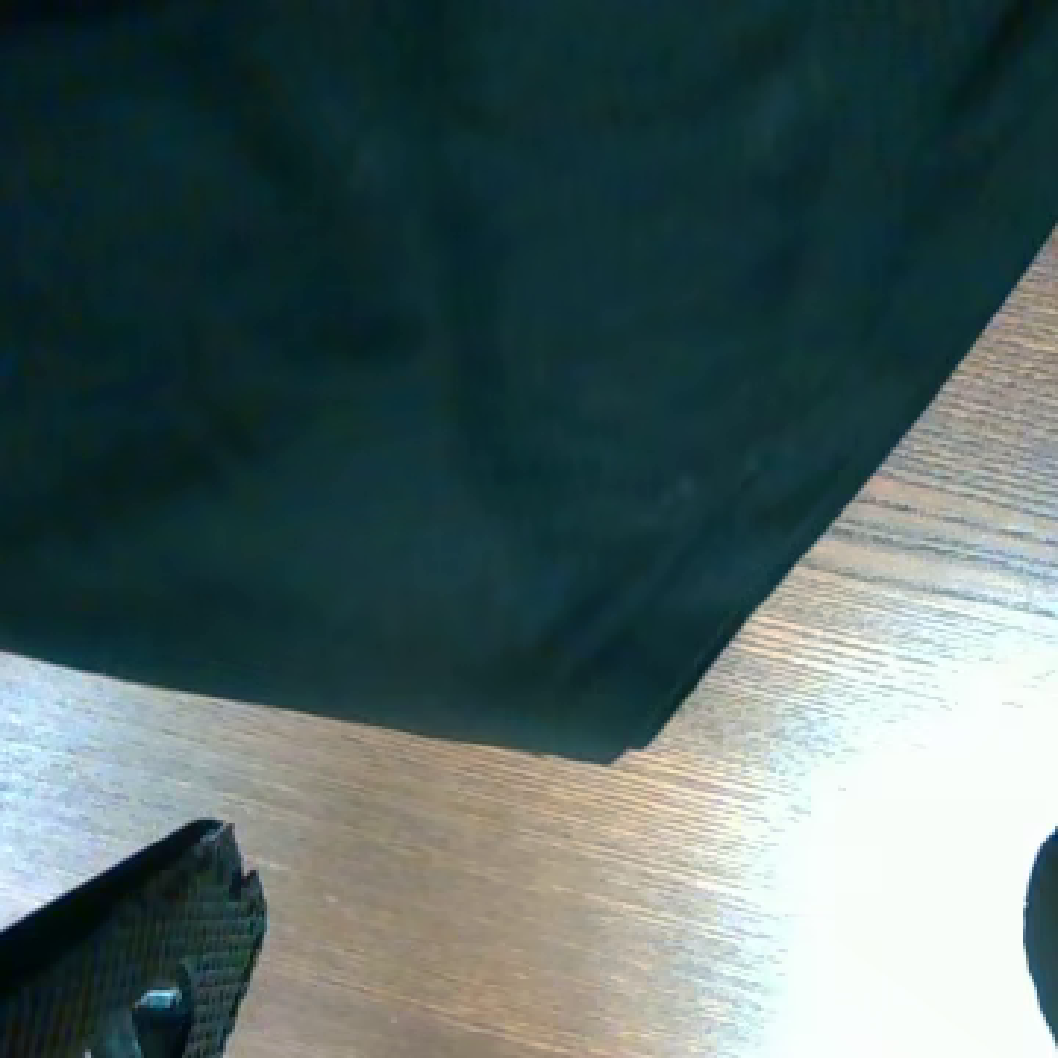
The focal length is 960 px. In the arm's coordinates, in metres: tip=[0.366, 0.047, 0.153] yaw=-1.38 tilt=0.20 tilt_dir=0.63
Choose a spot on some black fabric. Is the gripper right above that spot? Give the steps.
Black fabric: pixel (330, 351)
Where the gripper would land: (691, 520)
Offset right in the picture ≈ -0.090 m
Offset up in the picture ≈ 0.041 m
Picture right, in the arm's axes = (cos(yaw), sin(yaw)) = (cos(-1.38), sin(-1.38)) = (0.190, -0.982)
Picture up, in the arm's axes = (-sin(yaw), cos(yaw)) = (0.982, 0.190)
Move = offset right × picture right + offset up × picture up = -0.090 × (0.190, -0.982) + 0.041 × (0.982, 0.190) = (0.023, 0.096) m
Target = tip + move = (0.366, 0.047) + (0.023, 0.096) = (0.389, 0.143) m
Length of the move = √(0.023² + 0.096²) = 0.099 m
Lined up (within 0.02 m)? 0.099 ≥ 0.02, so no
